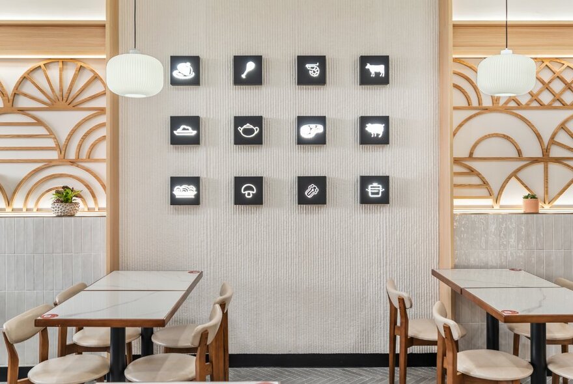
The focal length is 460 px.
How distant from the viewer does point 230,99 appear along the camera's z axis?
11.8 feet

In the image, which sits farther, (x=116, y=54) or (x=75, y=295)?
(x=116, y=54)

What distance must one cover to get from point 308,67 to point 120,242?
2017 millimetres

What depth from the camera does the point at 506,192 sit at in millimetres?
3857

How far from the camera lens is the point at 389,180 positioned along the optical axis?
359 centimetres

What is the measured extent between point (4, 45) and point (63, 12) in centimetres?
53

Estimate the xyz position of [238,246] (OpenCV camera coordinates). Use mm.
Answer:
(-378, 429, 3611)

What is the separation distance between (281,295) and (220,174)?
42.2 inches

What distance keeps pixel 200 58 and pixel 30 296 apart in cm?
226

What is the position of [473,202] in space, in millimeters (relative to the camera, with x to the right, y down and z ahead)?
(1561, 84, 3828)

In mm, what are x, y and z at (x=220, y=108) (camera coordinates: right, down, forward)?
(-519, -658, 3596)

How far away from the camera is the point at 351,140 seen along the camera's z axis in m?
3.62

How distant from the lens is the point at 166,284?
3.03m

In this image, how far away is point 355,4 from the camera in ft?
11.8

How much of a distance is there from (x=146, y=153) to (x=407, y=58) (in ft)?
7.16

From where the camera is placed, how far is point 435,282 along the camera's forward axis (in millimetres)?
3631

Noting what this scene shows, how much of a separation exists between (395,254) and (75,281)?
8.22ft

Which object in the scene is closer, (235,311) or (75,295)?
(75,295)

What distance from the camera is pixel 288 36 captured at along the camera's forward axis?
3604mm

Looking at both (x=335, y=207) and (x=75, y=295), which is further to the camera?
(x=335, y=207)

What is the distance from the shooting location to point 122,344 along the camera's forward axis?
248cm
